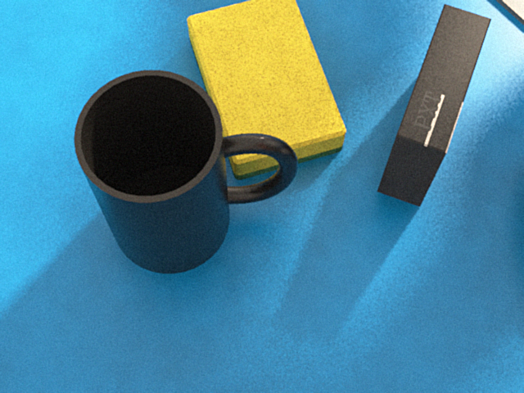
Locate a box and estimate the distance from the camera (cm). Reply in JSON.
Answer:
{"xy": [434, 105], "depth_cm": 41.9}

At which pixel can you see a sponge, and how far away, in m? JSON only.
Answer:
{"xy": [266, 80], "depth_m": 0.479}

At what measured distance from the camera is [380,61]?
51.4 centimetres

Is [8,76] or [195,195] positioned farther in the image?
[8,76]

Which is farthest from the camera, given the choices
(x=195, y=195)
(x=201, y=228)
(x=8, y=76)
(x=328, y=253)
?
(x=8, y=76)

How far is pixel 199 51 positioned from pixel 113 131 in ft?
0.313

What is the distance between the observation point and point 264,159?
0.466 meters

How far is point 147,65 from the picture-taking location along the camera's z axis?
0.512 metres

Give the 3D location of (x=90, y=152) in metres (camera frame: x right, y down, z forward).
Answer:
(-0.082, -0.021, 0.397)

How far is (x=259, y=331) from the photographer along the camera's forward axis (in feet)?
1.474

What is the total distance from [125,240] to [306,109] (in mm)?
128

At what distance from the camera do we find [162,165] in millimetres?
480

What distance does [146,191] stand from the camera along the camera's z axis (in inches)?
18.73

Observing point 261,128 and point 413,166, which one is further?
point 261,128

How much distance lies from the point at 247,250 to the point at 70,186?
0.110 m

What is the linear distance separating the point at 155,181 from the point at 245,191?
0.199 feet

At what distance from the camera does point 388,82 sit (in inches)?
20.01

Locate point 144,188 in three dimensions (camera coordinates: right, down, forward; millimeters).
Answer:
(-67, -4, 476)

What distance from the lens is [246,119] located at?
47.0 cm
